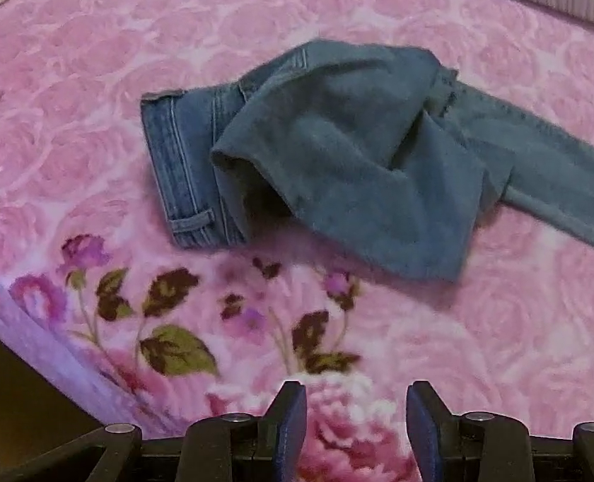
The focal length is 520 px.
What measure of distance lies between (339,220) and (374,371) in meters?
0.14

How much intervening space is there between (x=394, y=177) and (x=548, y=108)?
33.2 cm

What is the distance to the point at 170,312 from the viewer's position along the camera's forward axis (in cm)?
49.0

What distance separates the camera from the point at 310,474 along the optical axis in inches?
15.51

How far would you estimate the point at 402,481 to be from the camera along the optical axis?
374mm

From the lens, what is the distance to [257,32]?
30.31 inches

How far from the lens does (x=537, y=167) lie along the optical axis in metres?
0.58

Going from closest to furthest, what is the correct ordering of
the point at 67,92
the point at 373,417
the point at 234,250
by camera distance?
the point at 373,417 → the point at 234,250 → the point at 67,92

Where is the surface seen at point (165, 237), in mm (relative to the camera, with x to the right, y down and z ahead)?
(-138, -5, 541)

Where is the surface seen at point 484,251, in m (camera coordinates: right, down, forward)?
(0.193, 0.010, 0.520)

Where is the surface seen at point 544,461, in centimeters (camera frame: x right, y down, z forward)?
(4.3, 3.9, 7.9)

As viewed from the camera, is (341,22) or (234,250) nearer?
(234,250)

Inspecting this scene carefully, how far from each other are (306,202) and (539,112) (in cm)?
39.0

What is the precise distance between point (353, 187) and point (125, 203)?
25.9 cm

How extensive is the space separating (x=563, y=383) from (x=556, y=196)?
0.766 ft

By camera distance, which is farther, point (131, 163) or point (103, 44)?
point (103, 44)

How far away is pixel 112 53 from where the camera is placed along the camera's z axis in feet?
2.49

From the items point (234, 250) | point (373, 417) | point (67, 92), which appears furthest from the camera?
point (67, 92)

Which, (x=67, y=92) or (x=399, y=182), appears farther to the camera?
(x=67, y=92)

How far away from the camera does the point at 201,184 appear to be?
0.52 metres

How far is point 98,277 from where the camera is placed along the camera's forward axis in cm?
52.0

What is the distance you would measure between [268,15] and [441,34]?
0.28 metres

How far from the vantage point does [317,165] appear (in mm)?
494
